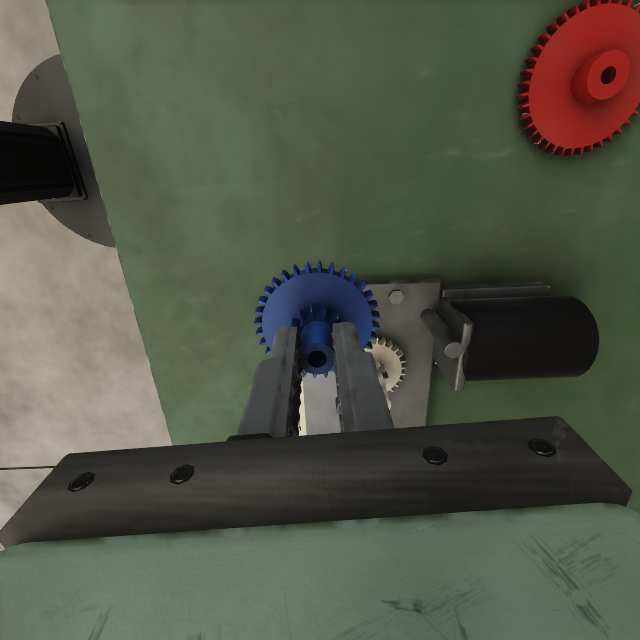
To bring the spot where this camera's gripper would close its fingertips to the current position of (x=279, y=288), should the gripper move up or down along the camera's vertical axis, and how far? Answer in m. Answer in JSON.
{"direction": "up", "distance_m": 0.027}

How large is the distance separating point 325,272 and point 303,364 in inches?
1.92

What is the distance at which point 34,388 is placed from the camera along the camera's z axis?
52.74 inches

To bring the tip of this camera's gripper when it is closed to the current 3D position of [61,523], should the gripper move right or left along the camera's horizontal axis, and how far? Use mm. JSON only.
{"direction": "left", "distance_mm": 45}

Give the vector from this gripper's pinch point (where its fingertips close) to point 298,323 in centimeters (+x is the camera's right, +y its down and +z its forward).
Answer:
(-1.0, -0.9, 1.1)

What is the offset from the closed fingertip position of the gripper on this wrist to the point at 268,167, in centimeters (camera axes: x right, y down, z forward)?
(-3.5, -11.8, 7.5)

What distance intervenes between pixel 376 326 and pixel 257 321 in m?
0.064

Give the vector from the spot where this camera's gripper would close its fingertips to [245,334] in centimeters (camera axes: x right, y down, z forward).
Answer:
(-6.2, 0.1, 12.8)

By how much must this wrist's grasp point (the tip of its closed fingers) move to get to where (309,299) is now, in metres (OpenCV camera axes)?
(-0.004, -0.022, 0.013)

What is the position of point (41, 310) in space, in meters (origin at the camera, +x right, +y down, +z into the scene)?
(-0.983, -0.034, 1.205)

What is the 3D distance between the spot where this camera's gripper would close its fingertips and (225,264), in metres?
0.137

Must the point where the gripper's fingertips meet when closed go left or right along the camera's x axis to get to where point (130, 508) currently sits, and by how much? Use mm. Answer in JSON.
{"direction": "left", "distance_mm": 33}

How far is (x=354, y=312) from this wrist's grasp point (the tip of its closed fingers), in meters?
0.029

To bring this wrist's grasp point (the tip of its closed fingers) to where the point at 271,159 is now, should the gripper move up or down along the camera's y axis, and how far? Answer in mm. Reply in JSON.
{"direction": "up", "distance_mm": 122}

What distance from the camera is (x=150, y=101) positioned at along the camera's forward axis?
0.728 feet

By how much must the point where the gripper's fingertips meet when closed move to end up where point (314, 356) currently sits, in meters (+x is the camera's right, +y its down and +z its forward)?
(-0.001, 0.006, -0.002)

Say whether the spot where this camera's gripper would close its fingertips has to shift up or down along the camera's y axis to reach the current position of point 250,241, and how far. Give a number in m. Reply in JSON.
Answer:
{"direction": "up", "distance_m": 0.071}

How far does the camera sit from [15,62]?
912 millimetres

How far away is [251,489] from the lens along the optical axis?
64 mm

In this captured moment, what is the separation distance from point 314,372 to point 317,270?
0.168ft
